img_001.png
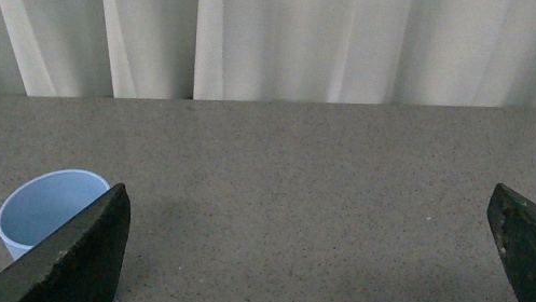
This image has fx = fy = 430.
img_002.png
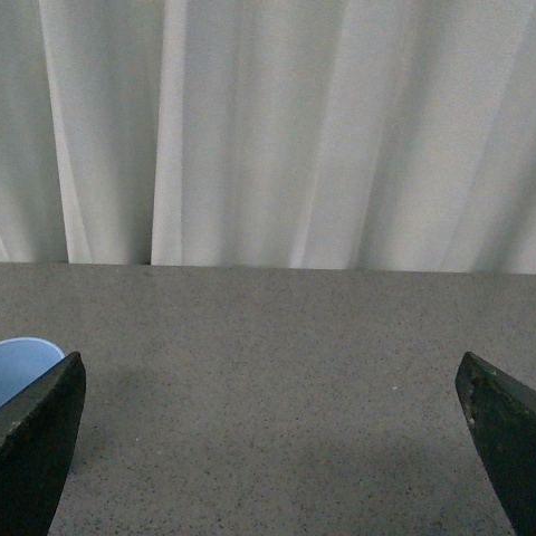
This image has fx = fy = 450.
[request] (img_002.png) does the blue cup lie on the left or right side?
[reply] Left.
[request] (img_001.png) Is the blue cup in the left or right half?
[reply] Left.
